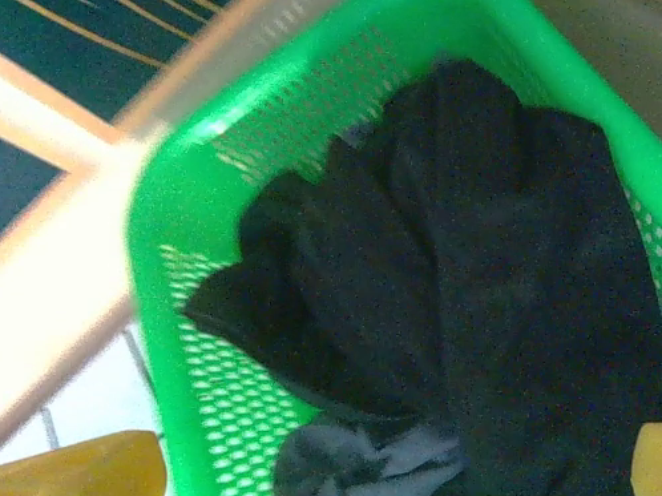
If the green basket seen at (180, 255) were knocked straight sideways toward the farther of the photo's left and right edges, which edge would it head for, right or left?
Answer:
right
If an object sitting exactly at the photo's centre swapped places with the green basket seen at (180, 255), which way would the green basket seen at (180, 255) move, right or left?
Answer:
right
